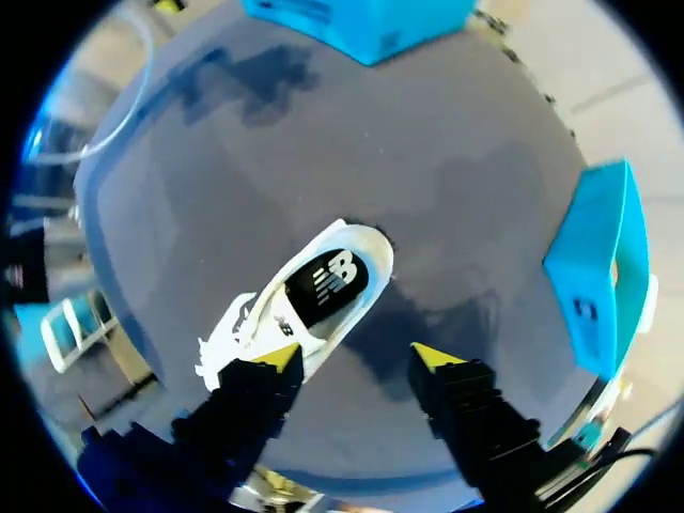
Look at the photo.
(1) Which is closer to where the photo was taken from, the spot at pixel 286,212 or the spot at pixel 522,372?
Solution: The spot at pixel 286,212
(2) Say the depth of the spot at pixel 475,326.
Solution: Roughly 0.281 m
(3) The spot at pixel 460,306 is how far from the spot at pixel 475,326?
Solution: Roughly 0.044 m
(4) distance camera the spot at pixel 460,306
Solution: Roughly 0.277 m
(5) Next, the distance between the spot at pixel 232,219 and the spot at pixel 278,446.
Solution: Roughly 0.378 m
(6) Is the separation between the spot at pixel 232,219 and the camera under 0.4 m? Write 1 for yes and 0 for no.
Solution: 1
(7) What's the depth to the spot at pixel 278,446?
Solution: Roughly 0.280 m
